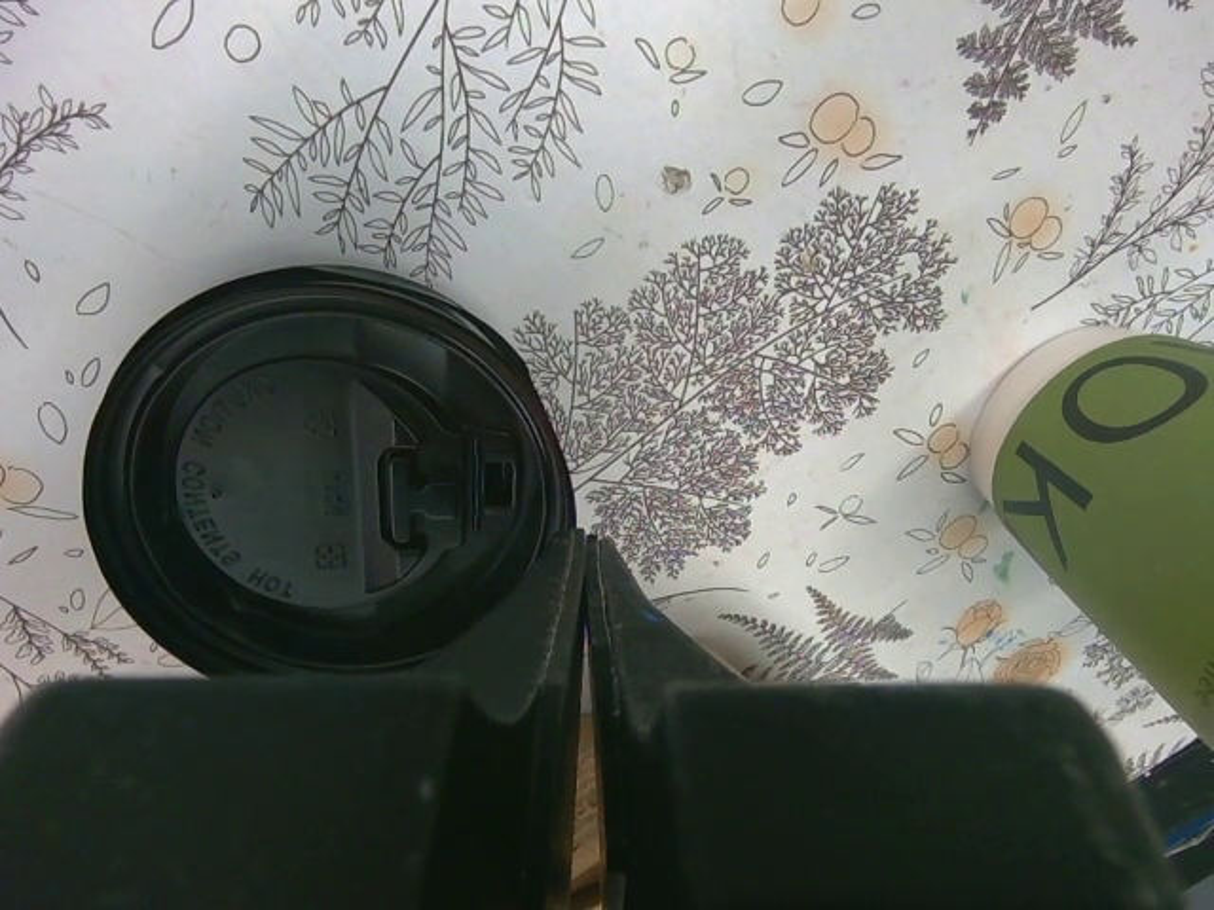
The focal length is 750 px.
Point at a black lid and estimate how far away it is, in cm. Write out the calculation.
Location: (327, 474)
Endpoints: (83, 474), (561, 464)
Size in the image = sqrt((561 - 83)**2 + (474 - 464)**2) = 478 px
Physical size ~ 9.2 cm
Distance from the camera = focal length * physical size / size in the image = 750 * 9.2 / 478 = 14.4 cm
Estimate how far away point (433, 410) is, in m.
0.151
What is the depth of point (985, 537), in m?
0.232
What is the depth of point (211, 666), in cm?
15.7
